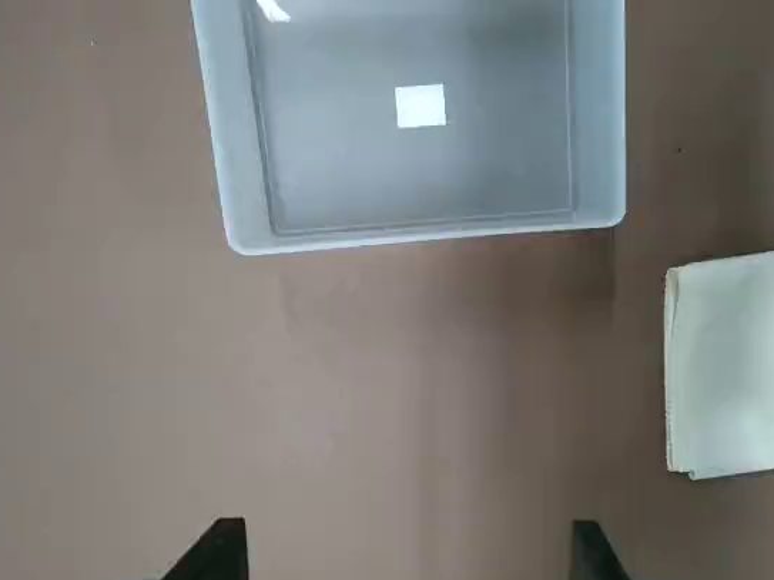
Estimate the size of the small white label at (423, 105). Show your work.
Real size ≈ 4.4 cm
Edges: (396, 108), (443, 104)
Size in the image = √((443 − 396)² + (108 − 104)²) = 47 px
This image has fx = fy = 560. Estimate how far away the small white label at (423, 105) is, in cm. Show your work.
Distance from the camera = focal length × real size ÷ size in the image = 560 × 4.4 ÷ 47 = 52.4 cm
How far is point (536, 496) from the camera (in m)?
0.61
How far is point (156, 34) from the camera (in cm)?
49.4
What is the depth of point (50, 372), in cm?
55.3
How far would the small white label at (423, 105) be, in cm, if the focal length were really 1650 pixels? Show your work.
Distance from the camera = focal length × real size ÷ size in the image = 1650 × 4.4 ÷ 47 = 154.5 cm
